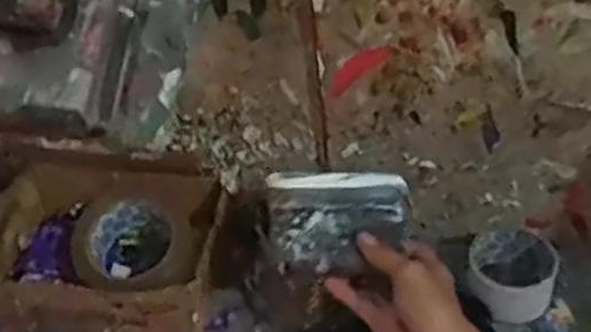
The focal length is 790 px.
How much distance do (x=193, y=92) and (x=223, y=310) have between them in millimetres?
215

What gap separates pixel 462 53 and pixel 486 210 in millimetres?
193

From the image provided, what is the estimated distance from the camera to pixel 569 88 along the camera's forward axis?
69.4cm

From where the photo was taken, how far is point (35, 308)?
0.711m

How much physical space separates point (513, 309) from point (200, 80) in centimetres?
35.9

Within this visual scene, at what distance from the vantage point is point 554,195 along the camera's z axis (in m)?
0.784

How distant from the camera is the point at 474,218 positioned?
2.668 feet

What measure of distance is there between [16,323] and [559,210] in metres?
0.535

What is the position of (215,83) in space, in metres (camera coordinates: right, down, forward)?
(-0.074, -0.076, 0.728)

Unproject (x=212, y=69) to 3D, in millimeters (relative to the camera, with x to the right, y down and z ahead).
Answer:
(-75, -88, 719)

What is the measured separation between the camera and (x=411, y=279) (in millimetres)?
579

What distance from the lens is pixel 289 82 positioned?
721 mm

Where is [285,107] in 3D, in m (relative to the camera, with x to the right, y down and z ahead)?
(-0.009, -0.055, 0.740)

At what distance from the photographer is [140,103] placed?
0.392 meters

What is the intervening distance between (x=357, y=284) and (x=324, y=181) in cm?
10.8

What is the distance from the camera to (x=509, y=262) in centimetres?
80.4

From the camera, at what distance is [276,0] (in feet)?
2.178

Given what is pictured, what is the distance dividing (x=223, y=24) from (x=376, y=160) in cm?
20.0
